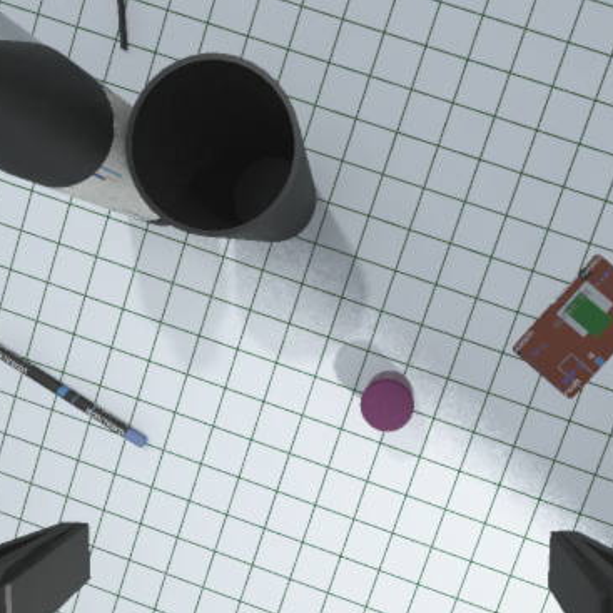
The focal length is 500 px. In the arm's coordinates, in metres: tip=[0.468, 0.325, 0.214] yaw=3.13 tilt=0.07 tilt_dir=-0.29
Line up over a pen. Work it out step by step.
Pen: pixel (64, 391)
Spot straight below the gripper: (379, 390)
Gap right in the image ≈ -0.228 m
Gap up in the image ≈ -0.014 m
Image right, in the arm's axes = (cos(yaw), sin(yaw)) = (cos(3.13), sin(3.13)) = (-1.000, 0.012)
Image up, in the arm's axes = (-sin(yaw), cos(yaw)) = (-0.012, -1.000)
Move = gap right × image right + gap up × image up = -0.228 × (-1.000, 0.012) + (-0.014) × (-0.012, -1.000) = (0.228, 0.011) m
Goal = tip + move = (0.468, 0.325) + (0.228, 0.011) = (0.696, 0.336) m
Length of the move = √(0.228² + 0.011²) = 0.228 m
Already lined up (within 0.02 m)? 0.228 ≥ 0.02, so no
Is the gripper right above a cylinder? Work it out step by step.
Cylinder: pixel (388, 401)
Spot straight below the gripper: (379, 390)
Gap right in the image ≈ 0.005 m
Gap up in the image ≈ -0.007 m
Image right, in the arm's axes = (cos(yaw), sin(yaw)) = (cos(3.13), sin(3.13)) = (-1.000, 0.012)
Image up, in the arm's axes = (-sin(yaw), cos(yaw)) = (-0.012, -1.000)
Move = gap right × image right + gap up × image up = 0.005 × (-1.000, 0.012) + (-0.007) × (-0.012, -1.000) = (-0.005, 0.007) m
Goal = tip + move = (0.468, 0.325) + (-0.005, 0.007) = (0.463, 0.332) m
Length of the move = √((-0.005)² + 0.007²) = 0.009 m
Lined up (within 0.02 m)? 0.009 < 0.02, so yes
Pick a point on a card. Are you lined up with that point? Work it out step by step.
Card: pixel (583, 326)
Spot straight below the gripper: (379, 390)
Gap right in the image ≈ 0.135 m
Gap up in the image ≈ 0.041 m
Image right, in the arm's axes = (cos(yaw), sin(yaw)) = (cos(3.13), sin(3.13)) = (-1.000, 0.012)
Image up, in the arm's axes = (-sin(yaw), cos(yaw)) = (-0.012, -1.000)
Move = gap right × image right + gap up × image up = 0.135 × (-1.000, 0.012) + 0.041 × (-0.012, -1.000) = (-0.135, -0.039) m
Goal = tip + move = (0.468, 0.325) + (-0.135, -0.039) = (0.333, 0.286) m
Length of the move = √((-0.135)² + (-0.039)²) = 0.141 m
Lined up (within 0.02 m)? 0.141 ≥ 0.02, so no
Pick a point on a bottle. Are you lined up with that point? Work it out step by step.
Bottle: pixel (27, 111)
Spot straight below the gripper: (379, 390)
Gap right in the image ≈ -0.140 m
Gap up in the image ≈ 0.126 m
Image right, in the arm's axes = (cos(yaw), sin(yaw)) = (cos(3.13), sin(3.13)) = (-1.000, 0.012)
Image up, in the arm's axes = (-sin(yaw), cos(yaw)) = (-0.012, -1.000)
Move = gap right × image right + gap up × image up = -0.140 × (-1.000, 0.012) + 0.126 × (-0.012, -1.000) = (0.138, -0.128) m
Goal = tip + move = (0.468, 0.325) + (0.138, -0.128) = (0.606, 0.197) m
Length of the move = √(0.138² + (-0.128)²) = 0.188 m
Lined up (within 0.02 m)? 0.188 ≥ 0.02, so no
